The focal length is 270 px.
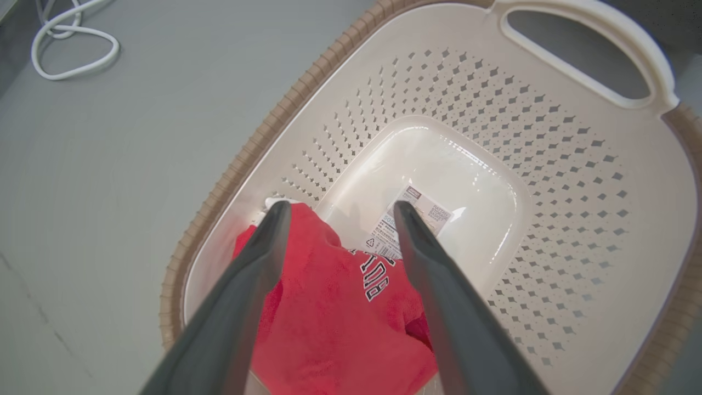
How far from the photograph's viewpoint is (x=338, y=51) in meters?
0.166

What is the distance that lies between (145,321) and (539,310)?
1.299 ft

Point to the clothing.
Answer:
[334, 319]

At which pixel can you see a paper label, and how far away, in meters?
[433,213], 0.277 meters

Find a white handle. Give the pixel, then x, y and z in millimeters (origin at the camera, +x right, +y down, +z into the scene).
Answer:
(581, 49), at (132, -81, 148)

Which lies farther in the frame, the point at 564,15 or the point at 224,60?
the point at 224,60

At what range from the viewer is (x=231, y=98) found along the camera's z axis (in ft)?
1.065

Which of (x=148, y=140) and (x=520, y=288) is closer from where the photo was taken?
(x=520, y=288)

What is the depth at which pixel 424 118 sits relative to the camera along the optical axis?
27.6 centimetres

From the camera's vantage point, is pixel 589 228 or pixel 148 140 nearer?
pixel 589 228

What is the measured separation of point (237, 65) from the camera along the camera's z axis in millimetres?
329

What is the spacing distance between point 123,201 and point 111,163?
5.3 cm

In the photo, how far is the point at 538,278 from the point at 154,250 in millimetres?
392

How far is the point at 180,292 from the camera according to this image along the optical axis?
15.6cm

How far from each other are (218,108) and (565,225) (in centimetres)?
37.5

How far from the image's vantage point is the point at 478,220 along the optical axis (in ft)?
0.890

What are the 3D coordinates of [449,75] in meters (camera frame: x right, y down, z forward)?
(0.081, -0.094, 0.221)

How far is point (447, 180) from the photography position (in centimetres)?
27.9

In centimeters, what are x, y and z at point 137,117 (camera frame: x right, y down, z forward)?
(-27.6, -9.2, 33.3)

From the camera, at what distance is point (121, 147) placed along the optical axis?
1.080 feet
